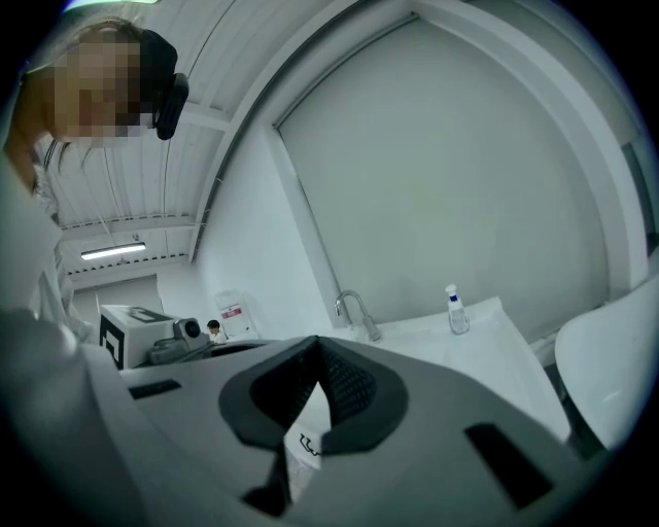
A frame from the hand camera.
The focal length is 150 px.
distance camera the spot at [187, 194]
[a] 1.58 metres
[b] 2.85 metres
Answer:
[a]
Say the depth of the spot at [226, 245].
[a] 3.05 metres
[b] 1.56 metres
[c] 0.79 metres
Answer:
[b]
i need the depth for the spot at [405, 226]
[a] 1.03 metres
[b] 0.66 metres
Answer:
[b]
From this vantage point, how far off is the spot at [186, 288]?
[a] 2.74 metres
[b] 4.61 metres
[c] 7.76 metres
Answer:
[a]
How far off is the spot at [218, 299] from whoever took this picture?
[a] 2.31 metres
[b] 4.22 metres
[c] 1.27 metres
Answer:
[c]
